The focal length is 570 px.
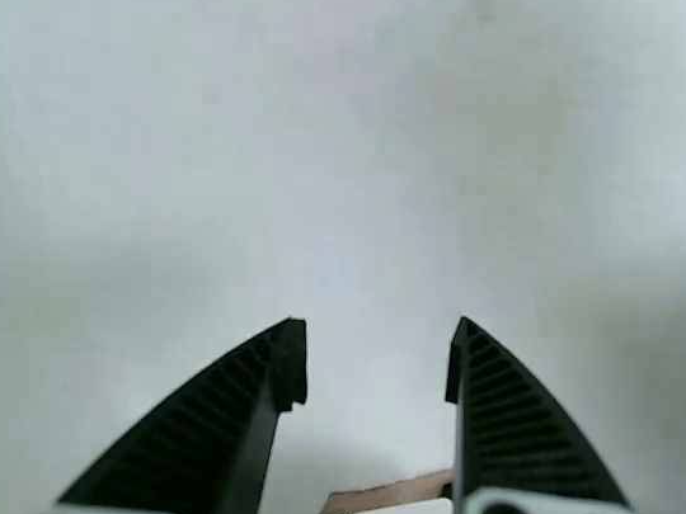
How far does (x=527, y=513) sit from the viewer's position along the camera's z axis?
7.4 cm

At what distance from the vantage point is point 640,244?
0.723 feet

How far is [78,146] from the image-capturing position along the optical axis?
23.2 centimetres

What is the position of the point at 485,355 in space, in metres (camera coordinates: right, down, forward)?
(0.028, 0.019, 0.113)

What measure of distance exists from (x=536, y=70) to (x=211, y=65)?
12.5cm

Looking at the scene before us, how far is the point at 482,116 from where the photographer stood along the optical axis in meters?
0.220

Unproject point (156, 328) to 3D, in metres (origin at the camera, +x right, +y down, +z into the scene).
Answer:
(-0.077, 0.030, 0.238)

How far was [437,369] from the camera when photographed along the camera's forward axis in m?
0.231

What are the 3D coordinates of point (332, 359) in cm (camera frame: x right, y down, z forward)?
(-0.4, 4.2, 23.4)

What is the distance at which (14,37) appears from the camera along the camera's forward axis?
23.0 centimetres

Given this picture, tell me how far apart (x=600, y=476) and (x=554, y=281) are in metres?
0.150

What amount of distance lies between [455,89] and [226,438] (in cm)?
16.8

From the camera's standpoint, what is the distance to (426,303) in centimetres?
22.8

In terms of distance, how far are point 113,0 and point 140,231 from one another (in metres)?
0.092

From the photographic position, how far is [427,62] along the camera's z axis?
220 mm

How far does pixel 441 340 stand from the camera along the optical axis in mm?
229

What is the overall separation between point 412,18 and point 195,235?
0.120m
